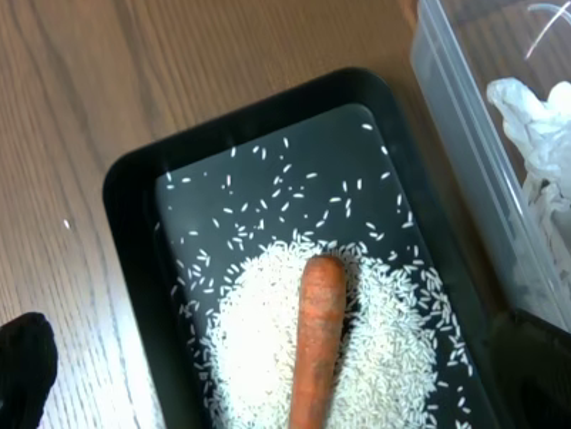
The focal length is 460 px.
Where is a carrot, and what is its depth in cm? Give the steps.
Position in the image: (323, 295)
Edge pixels: (297, 340), (338, 344)
Size in pixels = √((338 − 297)² + (344 − 340)²) = 41 px
Real size ≈ 2.4 cm
Depth = focal length × real size ÷ size in pixels = 460 × 2.4 ÷ 41 = 26.9 cm
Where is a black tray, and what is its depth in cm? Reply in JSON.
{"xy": [316, 114], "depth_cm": 31.0}
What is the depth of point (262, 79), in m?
0.324
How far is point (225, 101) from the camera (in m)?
0.326
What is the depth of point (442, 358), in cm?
27.7
